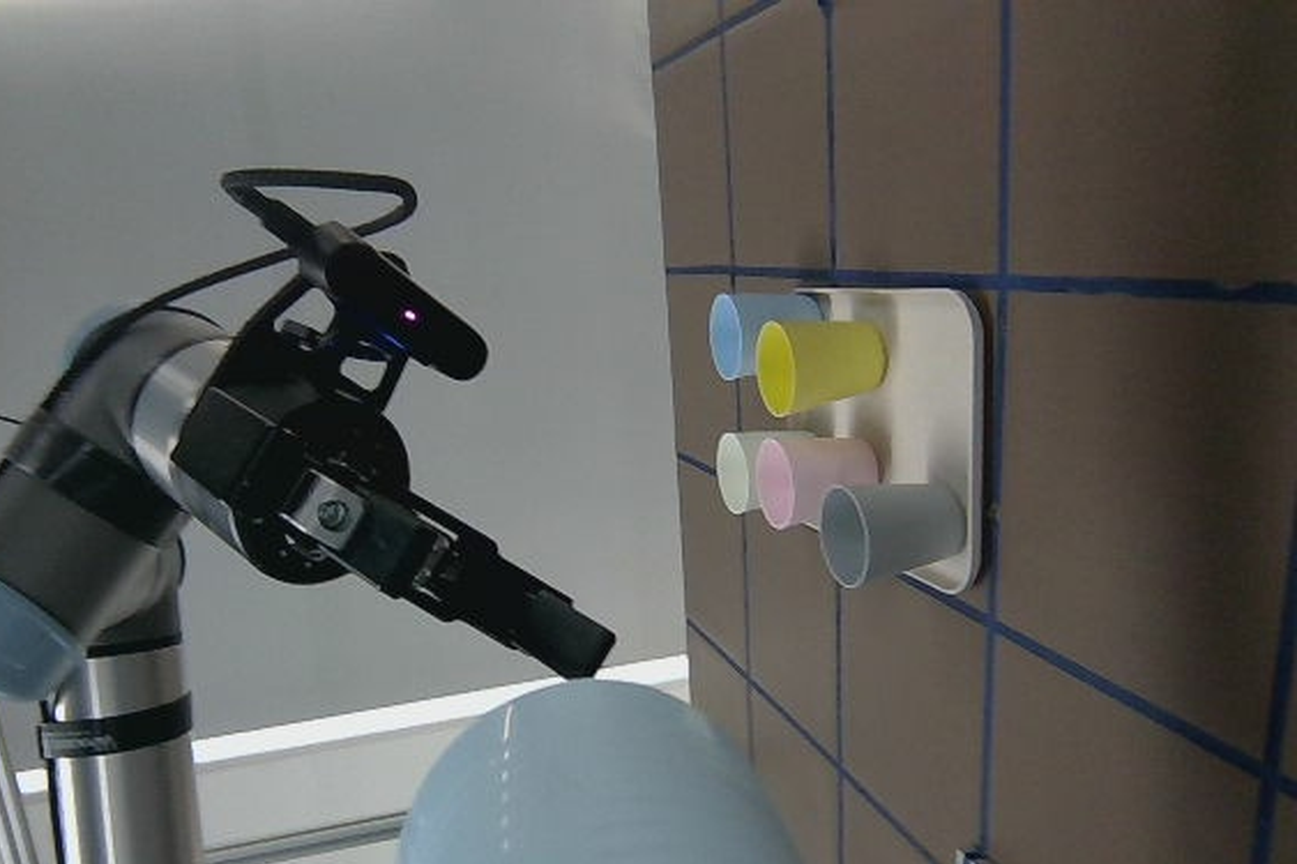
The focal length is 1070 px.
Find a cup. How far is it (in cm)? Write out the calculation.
Position in the image: (885, 528)
Edge pixels: (821, 538), (965, 530)
Apparent span = √((965 - 821)² + (538 - 530)²) = 144 px
True span ≈ 10.5 cm
Depth = focal length · true span / apparent span = 1070 · 10.5 / 144 = 78.0 cm
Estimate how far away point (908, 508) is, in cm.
76.4
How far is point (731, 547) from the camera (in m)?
1.274
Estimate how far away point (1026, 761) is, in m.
0.750
